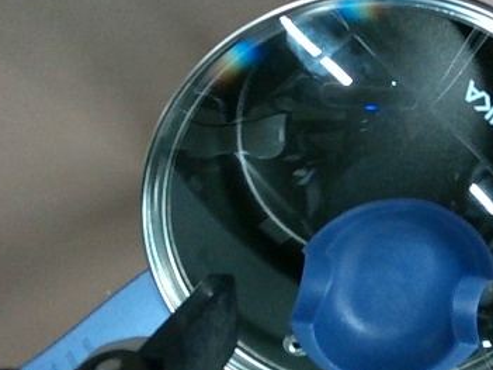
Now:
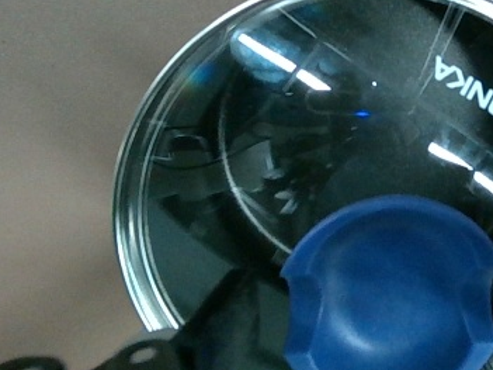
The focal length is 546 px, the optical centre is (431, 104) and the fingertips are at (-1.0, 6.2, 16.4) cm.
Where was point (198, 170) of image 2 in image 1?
[212, 130]
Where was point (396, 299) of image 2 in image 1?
[395, 291]
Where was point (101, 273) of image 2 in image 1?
[108, 208]
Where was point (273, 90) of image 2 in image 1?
[303, 72]
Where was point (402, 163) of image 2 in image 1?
[407, 165]
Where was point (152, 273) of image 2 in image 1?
[166, 224]
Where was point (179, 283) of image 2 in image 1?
[186, 236]
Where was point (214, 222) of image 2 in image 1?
[214, 181]
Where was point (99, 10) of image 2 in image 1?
out of view
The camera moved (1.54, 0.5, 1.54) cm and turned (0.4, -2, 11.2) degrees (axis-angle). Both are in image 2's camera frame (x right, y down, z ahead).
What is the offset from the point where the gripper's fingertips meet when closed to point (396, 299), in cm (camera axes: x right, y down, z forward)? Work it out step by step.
Same point in image 1: (395, 291)
Lens distortion: small
Corrected for the turn = (395, 291) rotated by (-0.4, 2, -11.2) degrees = (451, 297)
Shift in x = 451 − 396 = 55 px
Pixels from centre = 451 − 431 = 20 px
Depth = (focal length × move right − pixels from centre × move ahead) ÷ shift = (546 × 1.54 − 20 × 1.54) ÷ 55 = (840.84 − 30.8) ÷ 55 = 810.04 ÷ 55 = 14.7 cm
Right of the camera = (x − centre x) × depth ÷ focal length = (396 − 431) × 14.7 ÷ 546 = -0.9 cm
Down from the camera = (y − centre y) × depth ÷ focal length = (299 − 104) × 14.7 ÷ 546 = 5.2 cm
From the fingertips = (right, down, depth) − fingertips = (-0.9, 5.2, 14.7) − (-1.0, 6.2, 16.4) = (0.1, -1.0, -1.7) cm
Would the fingertips close on that exact spot? maybe
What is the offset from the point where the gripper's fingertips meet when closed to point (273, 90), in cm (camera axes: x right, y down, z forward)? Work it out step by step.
Same point in image 1: (303, 72)
Lens distortion: small
Corrected for the turn = (303, 72) rotated by (-0.4, 2, -11.2) degrees = (319, 99)
Shift in x = 319 − 273 = 46 px
Pixels from centre = 319 − 431 = -112 px
Depth = (focal length × move right − pixels from centre × move ahead) ÷ shift = (546 × 1.54 − (-112) × 1.54) ÷ 46 = (840.84 − (-172.48)) ÷ 46 = 1013.32 ÷ 46 = 22.0 cm
Right of the camera = (x − centre x) × depth ÷ focal length = (273 − 431) × 22.0 ÷ 546 = -6.4 cm
Down from the camera = (y − centre y) × depth ÷ focal length = (90 − 104) × 22.0 ÷ 546 = -0.6 cm
From the fingertips = (right, down, depth) − fingertips = (-6.4, -0.6, 22.0) − (-1.0, 6.2, 16.4) = (-5.4, -6.8, 5.6) cm
Would the fingertips close on that exact spot? no
